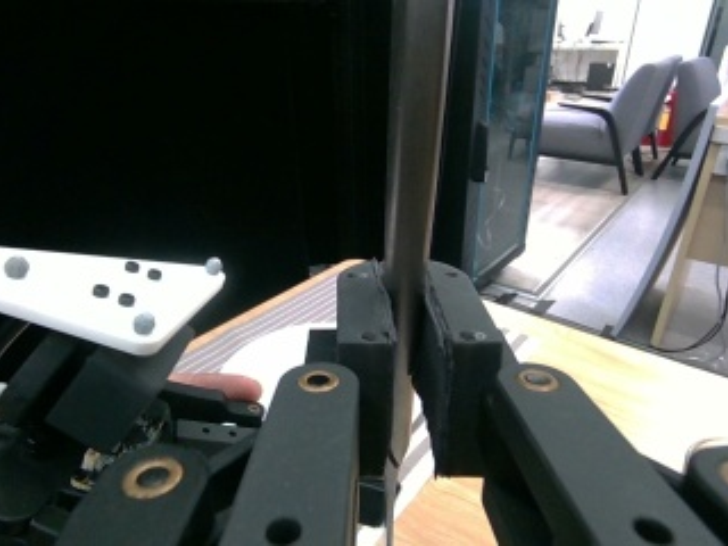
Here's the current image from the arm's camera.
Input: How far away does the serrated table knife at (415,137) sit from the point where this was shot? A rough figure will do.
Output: 8 centimeters.
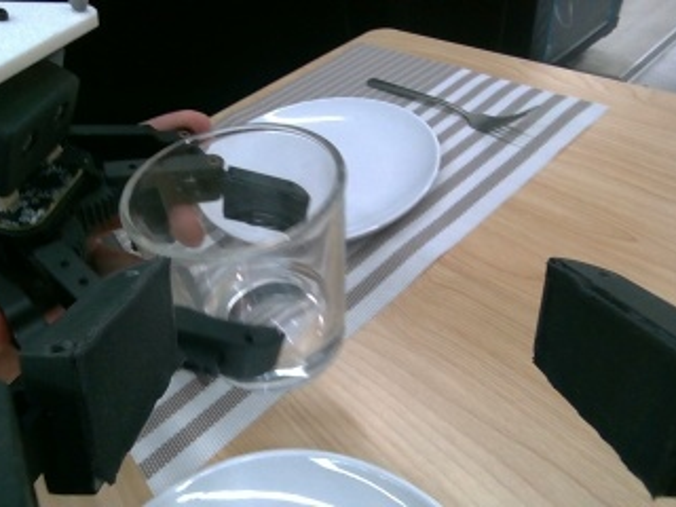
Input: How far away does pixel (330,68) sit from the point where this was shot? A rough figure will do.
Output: 54 centimeters.
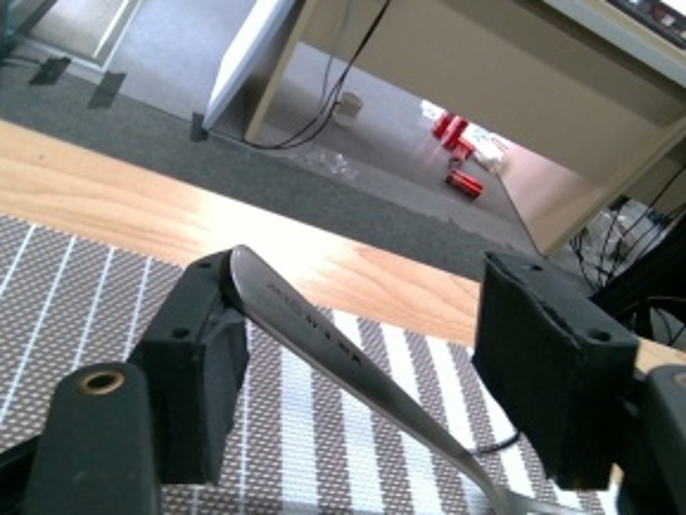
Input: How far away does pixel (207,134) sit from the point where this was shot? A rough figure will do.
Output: 143 centimeters.
